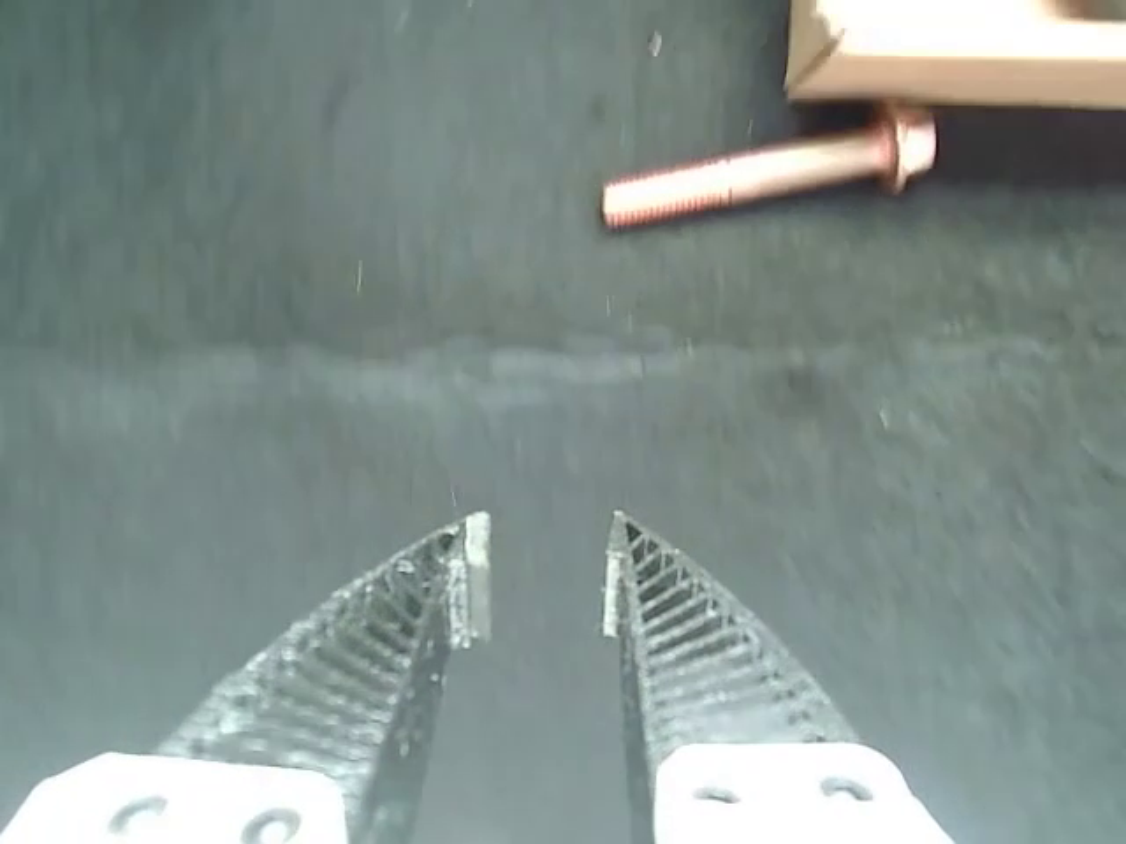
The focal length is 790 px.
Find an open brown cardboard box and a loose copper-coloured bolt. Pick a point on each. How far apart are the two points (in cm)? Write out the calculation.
Open brown cardboard box: at (950, 53), depth ≈ 15.1 cm
Loose copper-coloured bolt: at (757, 167), depth ≈ 18.1 cm
Gap across the image ≈ 3.2 cm
Depth gap = 18.1 - 15.1 = 3.0 cm
Distance = √(gap across the image² + depth gap²) = √(3.2² + 3.0²) = 4.4 cm
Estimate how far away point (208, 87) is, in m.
0.194
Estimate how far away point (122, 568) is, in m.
0.214
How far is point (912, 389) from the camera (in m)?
0.194
